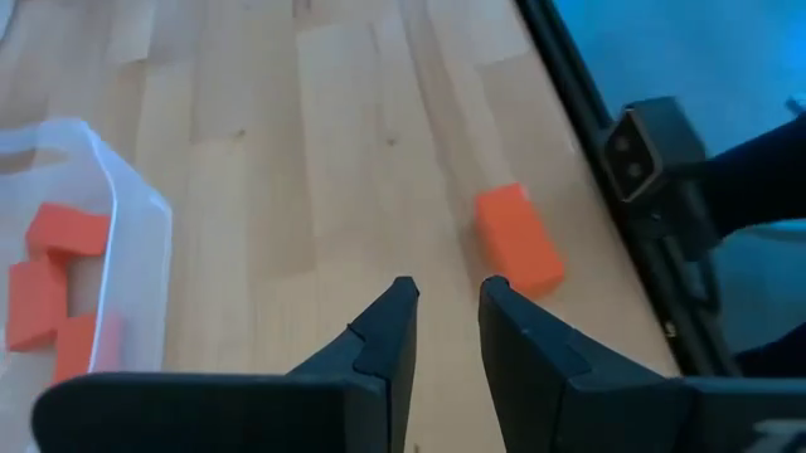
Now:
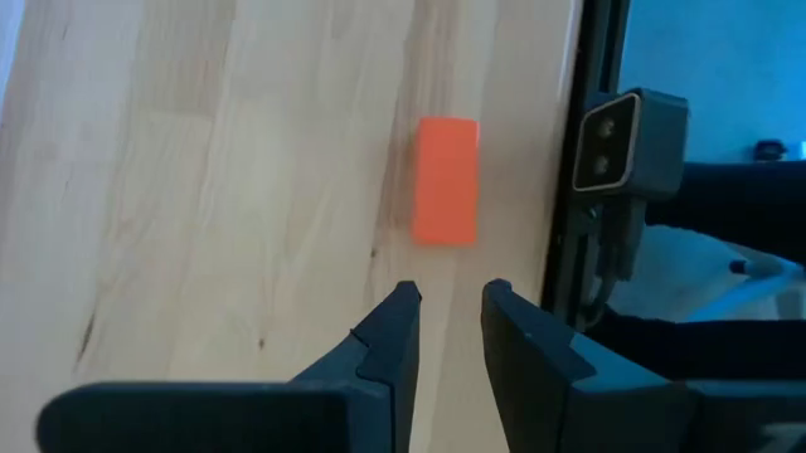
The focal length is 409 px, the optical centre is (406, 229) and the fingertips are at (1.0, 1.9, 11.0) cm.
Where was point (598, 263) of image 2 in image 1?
[684, 249]
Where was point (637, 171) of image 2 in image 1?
[665, 156]
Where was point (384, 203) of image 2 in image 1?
[473, 278]
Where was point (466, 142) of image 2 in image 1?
[518, 200]
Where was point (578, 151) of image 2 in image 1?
[610, 172]
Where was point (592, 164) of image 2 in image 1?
[626, 171]
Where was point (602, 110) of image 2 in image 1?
[611, 135]
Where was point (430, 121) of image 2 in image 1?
[482, 195]
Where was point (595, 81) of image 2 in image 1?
[593, 124]
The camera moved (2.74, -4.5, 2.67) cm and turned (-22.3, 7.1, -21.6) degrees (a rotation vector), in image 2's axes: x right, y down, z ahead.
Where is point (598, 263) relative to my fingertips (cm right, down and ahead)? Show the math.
Same point in image 1: (684, 249)
Lens distortion: small
Corrected for the turn = (684, 249) rotated by (22.3, -7.1, 21.6) degrees = (622, 182)
Shift in y = 182 - 263 = -81 px
Pixels from centre = 182 - 229 = -47 px
Depth = (focal length × move down - pixels from centre × move ahead) / shift = (409 × (-4.5) - (-47) × 2.67) / (-81) = (-1840.5 - (-125.49)) / (-81) = -1715.01 / (-81) = 21.2 cm
Right of the camera = (x - centre x) × depth / focal length = (598 - 406) × 21.2 / 409 = 10.0 cm
Down from the camera = (y - centre y) × depth / focal length = (263 - 229) × 21.2 / 409 = 1.8 cm
Offset = (right, down, depth) - fingertips = (10.0, 1.8, 21.2) - (1.0, 1.9, 11.0) = (9.0, -0.1, 10.2) cm
Between the fingers? no
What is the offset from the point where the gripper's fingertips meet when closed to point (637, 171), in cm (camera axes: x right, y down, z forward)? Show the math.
Same point in image 1: (665, 156)
Lens distortion: small
Corrected for the turn = (665, 156) rotated by (22.3, -7.1, 21.6) degrees = (660, 89)
Shift in y = 89 - 171 = -82 px
Pixels from centre = 89 - 229 = -140 px
Depth = (focal length × move down - pixels from centre × move ahead) / shift = (409 × (-4.5) - (-140) × 2.67) / (-82) = (-1840.5 - (-373.8)) / (-82) = -1466.7 / (-82) = 17.9 cm
Right of the camera = (x - centre x) × depth / focal length = (637 - 406) × 17.9 / 409 = 10.1 cm
Down from the camera = (y - centre y) × depth / focal length = (171 - 229) × 17.9 / 409 = -2.5 cm
Offset = (right, down, depth) - fingertips = (10.1, -2.5, 17.9) - (1.0, 1.9, 11.0) = (9.1, -4.4, 6.9) cm
Between the fingers? no
